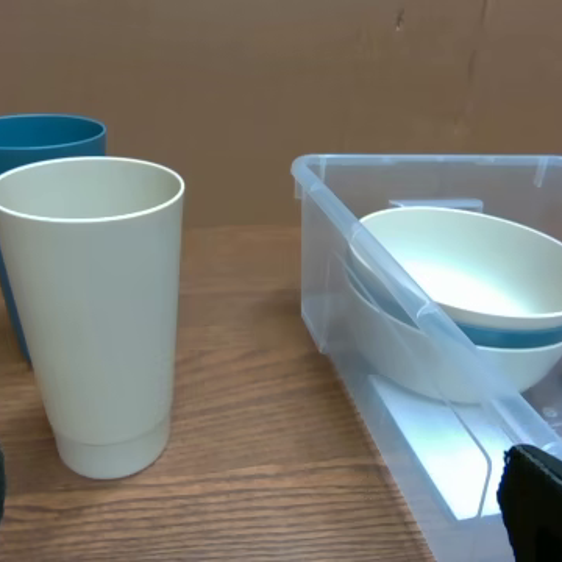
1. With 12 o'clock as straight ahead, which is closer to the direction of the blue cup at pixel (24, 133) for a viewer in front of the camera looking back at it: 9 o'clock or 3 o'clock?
3 o'clock
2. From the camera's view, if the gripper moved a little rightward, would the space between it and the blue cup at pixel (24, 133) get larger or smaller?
larger
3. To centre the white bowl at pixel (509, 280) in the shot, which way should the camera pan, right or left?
right
